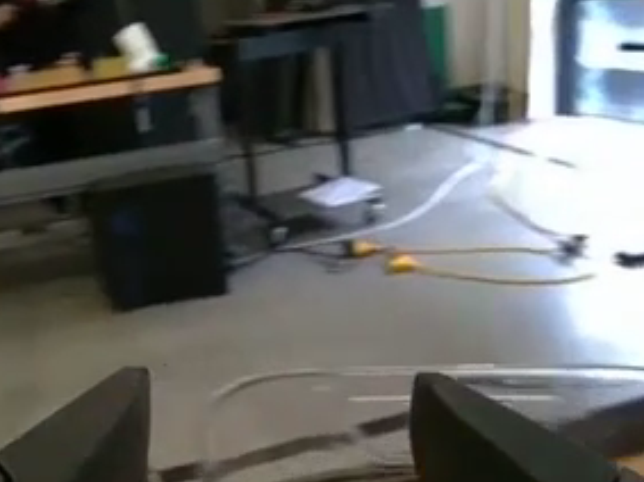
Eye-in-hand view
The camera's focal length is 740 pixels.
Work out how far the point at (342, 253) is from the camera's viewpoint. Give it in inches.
Around 125.6 inches
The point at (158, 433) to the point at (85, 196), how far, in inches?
Around 41.2 inches
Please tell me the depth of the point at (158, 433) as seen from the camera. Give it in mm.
Around 1946 millimeters
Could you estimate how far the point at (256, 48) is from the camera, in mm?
Around 3279 millimeters
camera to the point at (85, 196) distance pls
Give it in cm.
Around 261.2 centimeters
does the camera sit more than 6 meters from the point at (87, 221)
No
